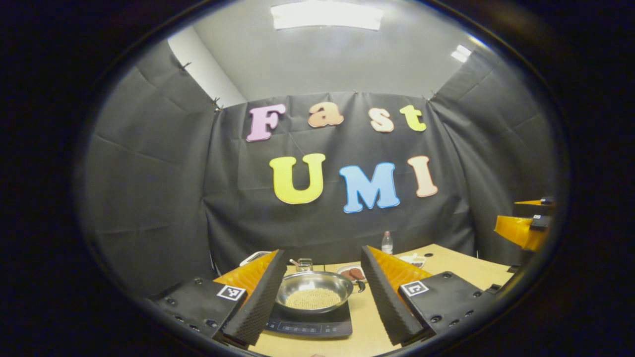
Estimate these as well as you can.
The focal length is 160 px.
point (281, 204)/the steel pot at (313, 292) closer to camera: The steel pot at (313, 292)
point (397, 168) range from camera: 38.9 inches
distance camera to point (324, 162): 39.5 inches
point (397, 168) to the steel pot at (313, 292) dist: 38.1 inches
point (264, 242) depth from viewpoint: 35.4 inches
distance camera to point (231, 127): 41.2 inches
